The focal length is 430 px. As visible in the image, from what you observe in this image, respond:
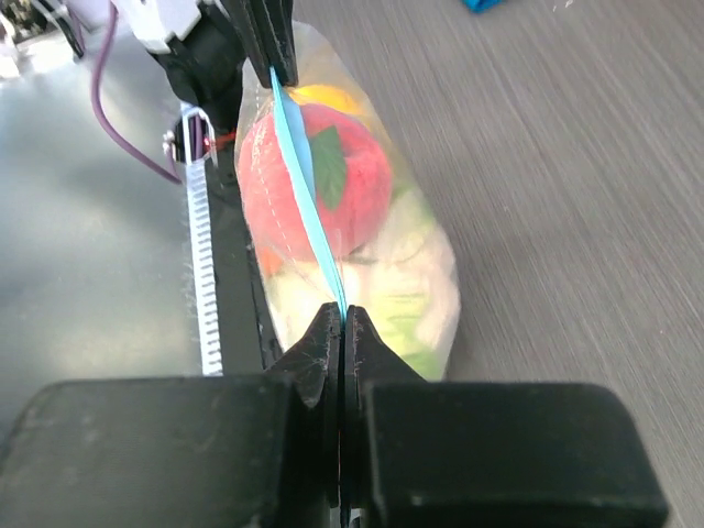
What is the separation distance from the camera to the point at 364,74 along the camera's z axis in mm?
530

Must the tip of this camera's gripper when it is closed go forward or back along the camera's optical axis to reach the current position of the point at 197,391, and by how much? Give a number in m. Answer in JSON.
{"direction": "back", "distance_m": 0.115}

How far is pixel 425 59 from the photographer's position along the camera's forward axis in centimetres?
51.4

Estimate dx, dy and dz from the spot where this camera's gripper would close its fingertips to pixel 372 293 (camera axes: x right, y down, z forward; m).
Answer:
(0.012, -0.004, 0.053)

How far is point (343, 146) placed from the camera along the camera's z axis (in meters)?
0.189

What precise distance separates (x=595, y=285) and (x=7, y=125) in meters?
0.847

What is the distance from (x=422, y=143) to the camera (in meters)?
0.475

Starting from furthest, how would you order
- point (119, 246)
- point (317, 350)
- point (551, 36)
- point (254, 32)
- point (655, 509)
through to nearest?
point (119, 246), point (551, 36), point (254, 32), point (317, 350), point (655, 509)

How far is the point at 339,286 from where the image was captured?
5.76 inches

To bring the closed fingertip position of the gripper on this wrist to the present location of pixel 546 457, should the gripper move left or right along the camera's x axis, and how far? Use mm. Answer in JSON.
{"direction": "right", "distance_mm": 17}

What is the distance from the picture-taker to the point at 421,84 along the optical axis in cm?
50.4

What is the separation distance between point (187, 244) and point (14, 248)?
0.271 meters

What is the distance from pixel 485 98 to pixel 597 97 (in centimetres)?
11.2

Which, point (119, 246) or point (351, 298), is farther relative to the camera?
point (119, 246)

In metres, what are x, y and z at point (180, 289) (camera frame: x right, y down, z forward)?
(-0.195, 0.030, 0.484)

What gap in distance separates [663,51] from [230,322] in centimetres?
53.3

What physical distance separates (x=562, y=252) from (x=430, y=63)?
10.80 inches

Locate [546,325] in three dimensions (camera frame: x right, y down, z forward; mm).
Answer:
(170, 54, 380)

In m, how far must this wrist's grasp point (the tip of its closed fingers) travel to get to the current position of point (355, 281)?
0.051

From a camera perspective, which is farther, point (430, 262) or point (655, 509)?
point (430, 262)

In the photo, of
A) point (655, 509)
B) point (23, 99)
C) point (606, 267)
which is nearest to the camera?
point (655, 509)

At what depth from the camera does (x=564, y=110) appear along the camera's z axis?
1.465ft

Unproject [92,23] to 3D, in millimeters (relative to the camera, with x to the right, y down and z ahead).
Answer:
(-421, -387, 687)

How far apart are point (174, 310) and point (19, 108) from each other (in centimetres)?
49.0

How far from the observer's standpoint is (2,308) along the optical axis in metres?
0.542

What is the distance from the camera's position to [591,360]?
36.1 centimetres

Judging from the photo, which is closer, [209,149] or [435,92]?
[435,92]
